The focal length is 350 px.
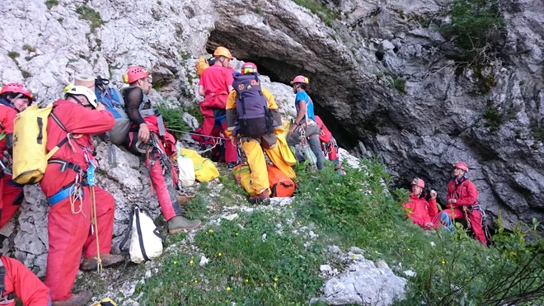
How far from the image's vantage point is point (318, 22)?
12.4m

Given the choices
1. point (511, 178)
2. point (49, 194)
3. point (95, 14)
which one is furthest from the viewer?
point (511, 178)

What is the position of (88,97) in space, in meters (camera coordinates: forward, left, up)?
(4.01, 2.13, 0.64)

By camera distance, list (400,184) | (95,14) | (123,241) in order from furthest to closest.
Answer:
(400,184) → (95,14) → (123,241)

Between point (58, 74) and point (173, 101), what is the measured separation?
2450mm

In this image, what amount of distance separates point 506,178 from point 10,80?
1403 centimetres

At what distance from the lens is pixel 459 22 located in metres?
12.7

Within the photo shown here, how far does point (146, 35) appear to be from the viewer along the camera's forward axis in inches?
321

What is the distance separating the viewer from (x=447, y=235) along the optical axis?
17.2 feet

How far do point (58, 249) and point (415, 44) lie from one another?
14462 millimetres

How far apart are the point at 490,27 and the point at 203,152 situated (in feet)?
38.7

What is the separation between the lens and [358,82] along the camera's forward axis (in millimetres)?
13898

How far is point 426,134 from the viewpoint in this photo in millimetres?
13625

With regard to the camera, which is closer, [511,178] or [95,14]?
[95,14]

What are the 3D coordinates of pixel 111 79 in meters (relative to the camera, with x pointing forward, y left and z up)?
(6.70, 3.11, 1.42)

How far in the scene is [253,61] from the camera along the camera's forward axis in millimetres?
13867

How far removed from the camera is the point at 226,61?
23.6 feet

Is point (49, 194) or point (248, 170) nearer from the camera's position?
point (49, 194)

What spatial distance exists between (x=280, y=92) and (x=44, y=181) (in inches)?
270

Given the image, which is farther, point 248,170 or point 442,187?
point 442,187

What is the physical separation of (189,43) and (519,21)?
11.7 meters

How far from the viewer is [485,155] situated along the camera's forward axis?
1255 centimetres

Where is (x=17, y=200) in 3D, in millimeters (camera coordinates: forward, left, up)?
(4156, 3057, -565)
